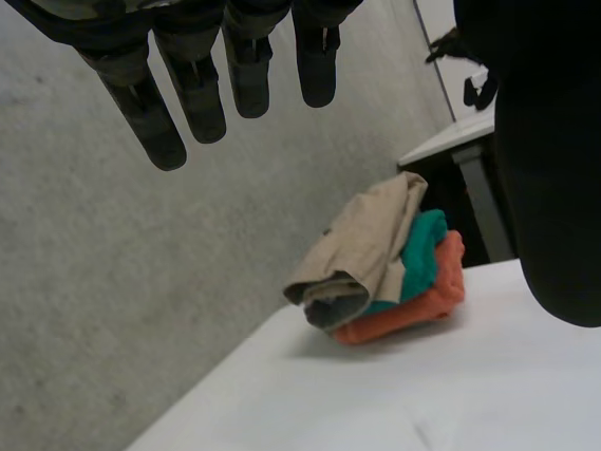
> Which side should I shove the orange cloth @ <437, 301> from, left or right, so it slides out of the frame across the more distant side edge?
right
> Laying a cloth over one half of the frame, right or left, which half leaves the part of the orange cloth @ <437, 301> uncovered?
left
